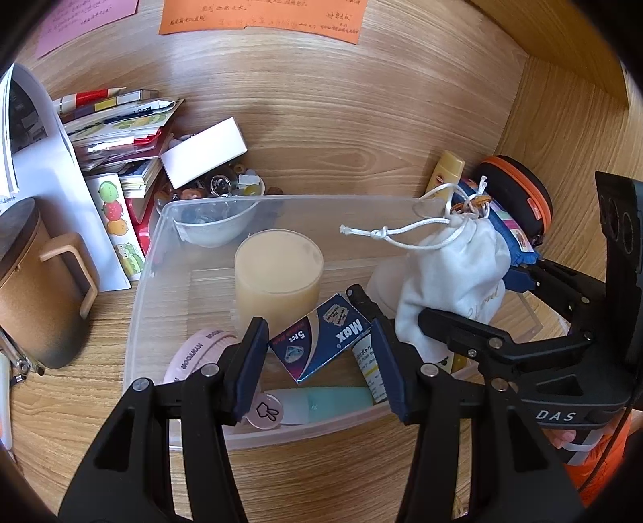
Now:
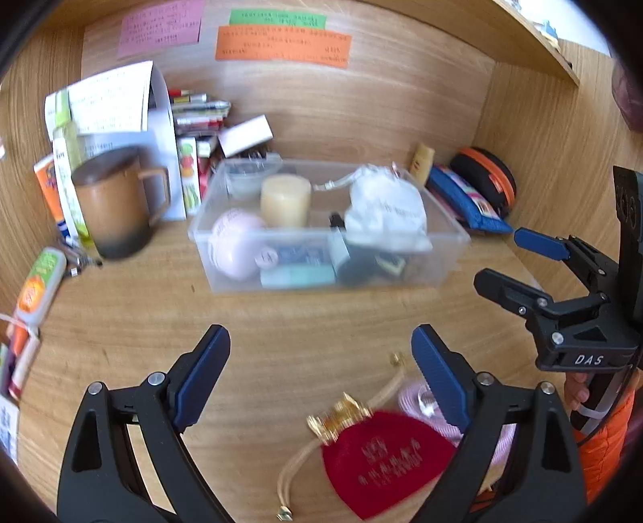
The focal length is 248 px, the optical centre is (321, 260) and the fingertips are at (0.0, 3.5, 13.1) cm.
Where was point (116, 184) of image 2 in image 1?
[10, 284]
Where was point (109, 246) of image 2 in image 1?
[43, 358]
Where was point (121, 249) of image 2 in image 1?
[58, 357]
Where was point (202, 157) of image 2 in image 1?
[136, 199]
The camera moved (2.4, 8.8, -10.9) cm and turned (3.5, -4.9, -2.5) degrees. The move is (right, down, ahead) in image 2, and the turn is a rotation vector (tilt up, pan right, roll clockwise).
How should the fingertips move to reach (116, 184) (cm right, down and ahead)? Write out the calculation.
In image 1: (10, 284)
Lens distortion: too large to triangulate
Depth by eye ≈ 17.5 cm
Right of the camera ≈ -20.6 cm
Down from the camera ≈ -7.7 cm
From the fingertips = (right, down, depth) − fingertips = (-20.6, -7.7, 17.5) − (0.0, 3.5, 13.1) = (-20.6, -11.2, 4.4) cm
Is that point where the fingertips would close? no
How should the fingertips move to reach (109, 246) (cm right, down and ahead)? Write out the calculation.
In image 1: (43, 358)
Lens distortion: too large to triangulate
Depth by eye ≈ 20.4 cm
Right of the camera ≈ -24.0 cm
Down from the camera ≈ -1.7 cm
From the fingertips = (right, down, depth) − fingertips = (-24.0, -1.7, 20.4) − (0.0, 3.5, 13.1) = (-24.0, -5.2, 7.3) cm
Is that point where the fingertips would close? no
